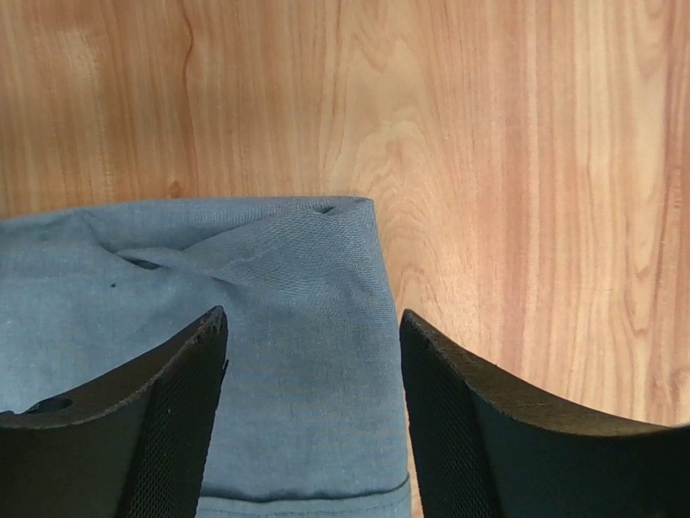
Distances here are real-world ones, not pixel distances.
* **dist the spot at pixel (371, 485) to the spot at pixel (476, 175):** 13.5 centimetres.
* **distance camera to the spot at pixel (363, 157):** 18.6 centimetres.
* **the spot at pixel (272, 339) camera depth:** 18.8 centimetres.
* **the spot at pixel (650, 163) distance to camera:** 18.6 centimetres.
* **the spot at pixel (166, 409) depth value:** 8.6 centimetres.
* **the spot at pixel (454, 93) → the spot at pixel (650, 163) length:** 8.0 centimetres.
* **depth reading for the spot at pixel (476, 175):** 18.7 centimetres.
